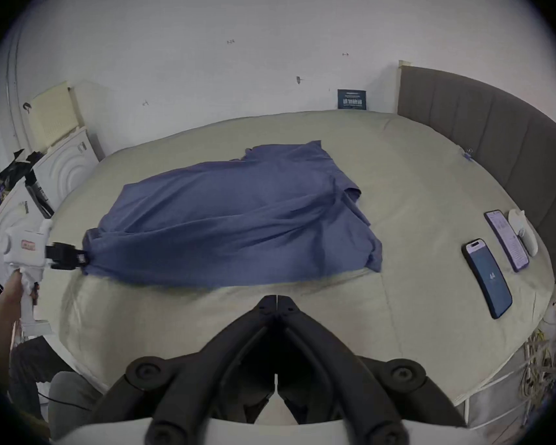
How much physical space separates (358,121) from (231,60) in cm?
73.9

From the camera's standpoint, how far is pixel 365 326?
0.586 feet

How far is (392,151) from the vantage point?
445mm

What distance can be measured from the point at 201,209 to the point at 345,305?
302mm

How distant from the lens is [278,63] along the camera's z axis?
74.0 centimetres

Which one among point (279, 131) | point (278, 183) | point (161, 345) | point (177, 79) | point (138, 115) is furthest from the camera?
point (138, 115)

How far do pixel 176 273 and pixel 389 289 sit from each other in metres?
0.301

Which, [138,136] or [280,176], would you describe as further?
[138,136]

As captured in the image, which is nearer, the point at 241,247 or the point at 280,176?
the point at 241,247

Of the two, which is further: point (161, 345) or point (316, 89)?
point (316, 89)

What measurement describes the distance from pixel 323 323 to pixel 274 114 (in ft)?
3.270

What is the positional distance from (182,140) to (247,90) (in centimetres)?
44.8

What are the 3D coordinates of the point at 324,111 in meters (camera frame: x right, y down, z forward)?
(0.252, -0.595, 0.859)

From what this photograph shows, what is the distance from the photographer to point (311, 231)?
0.917 ft

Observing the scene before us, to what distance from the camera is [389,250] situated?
0.796 feet

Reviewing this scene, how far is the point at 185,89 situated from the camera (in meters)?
0.807

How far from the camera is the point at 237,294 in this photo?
0.739 ft

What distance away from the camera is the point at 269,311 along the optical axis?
88 millimetres

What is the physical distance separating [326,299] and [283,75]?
1057 millimetres

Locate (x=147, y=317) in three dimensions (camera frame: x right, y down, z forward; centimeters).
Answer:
(-18.9, 13.9, 20.3)

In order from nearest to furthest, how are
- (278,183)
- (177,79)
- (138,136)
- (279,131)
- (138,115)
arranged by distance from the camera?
(278,183) < (279,131) < (177,79) < (138,115) < (138,136)

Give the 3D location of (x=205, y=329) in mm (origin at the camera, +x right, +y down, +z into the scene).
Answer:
(-90, 133, 194)

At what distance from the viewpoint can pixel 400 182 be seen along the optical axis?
0.343 m
